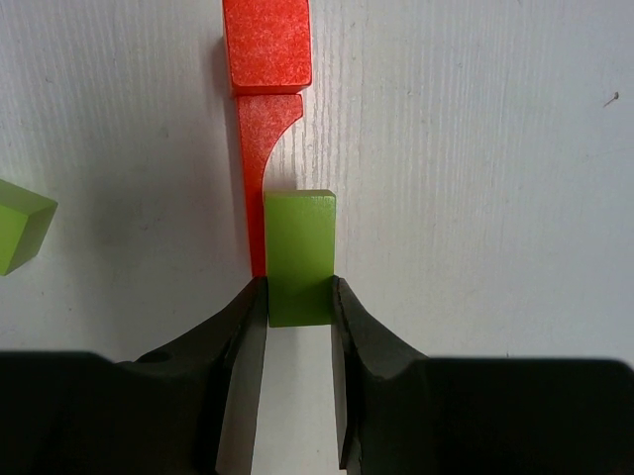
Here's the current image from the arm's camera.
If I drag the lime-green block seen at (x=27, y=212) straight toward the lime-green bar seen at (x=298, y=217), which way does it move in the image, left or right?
right

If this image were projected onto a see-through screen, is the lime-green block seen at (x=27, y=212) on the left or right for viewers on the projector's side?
left

